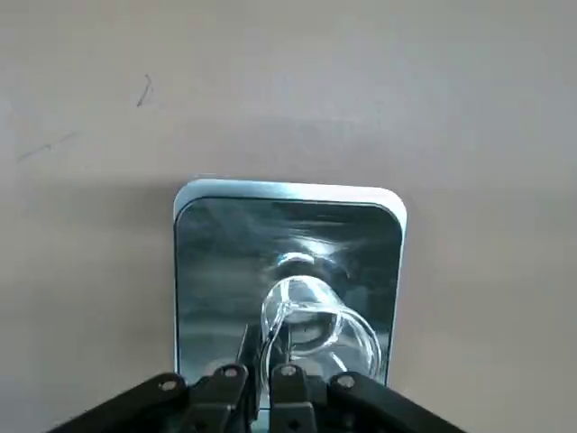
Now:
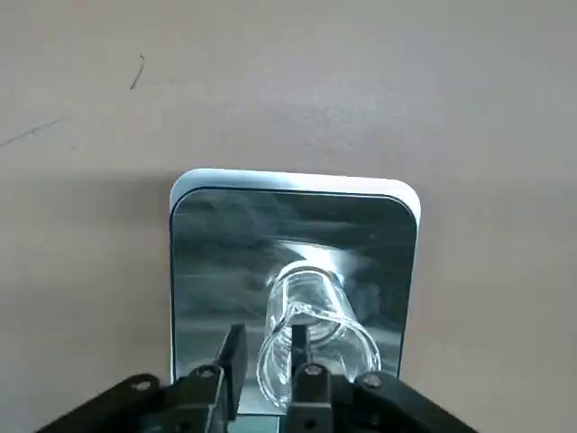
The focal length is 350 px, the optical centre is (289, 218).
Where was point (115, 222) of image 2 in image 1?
[123, 228]
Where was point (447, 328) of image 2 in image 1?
[433, 327]
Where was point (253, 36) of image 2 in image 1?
[251, 57]
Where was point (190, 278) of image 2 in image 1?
[193, 280]
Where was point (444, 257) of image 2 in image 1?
[429, 260]
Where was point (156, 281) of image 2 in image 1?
[160, 284]
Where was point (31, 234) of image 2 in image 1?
[44, 239]
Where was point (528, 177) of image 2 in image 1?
[506, 185]
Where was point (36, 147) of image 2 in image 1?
[50, 159]
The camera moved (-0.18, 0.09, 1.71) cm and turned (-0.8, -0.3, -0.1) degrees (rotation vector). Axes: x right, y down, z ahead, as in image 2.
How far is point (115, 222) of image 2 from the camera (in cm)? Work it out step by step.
In image 1: (123, 228)
Lens distortion: small
Corrected for the turn = (123, 228) rotated by (0.8, 0.3, 0.1) degrees = (125, 223)
Disparity in x = 125 − 115 = 10 px
Pixels from centre = 125 − 289 = -164 px
Depth = (focal length × move right − pixels from centre × move ahead) / disparity = (350 × (-0.18) − (-164) × 1.71) / 10 = (-63 − (-280.44)) / 10 = 217.44 / 10 = 21.7 cm
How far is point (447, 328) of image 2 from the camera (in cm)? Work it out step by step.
In image 1: (433, 327)
Lens distortion: small
Corrected for the turn = (433, 327) rotated by (0.8, 0.3, 0.1) degrees = (434, 322)
Disparity in x = 434 − 447 = -13 px
Pixels from centre = 434 − 289 = 145 px
Depth = (focal length × move right − pixels from centre × move ahead) / disparity = (350 × (-0.18) − 145 × 1.71) / (-13) = (-63 − 247.95) / (-13) = -310.95 / (-13) = 23.9 cm
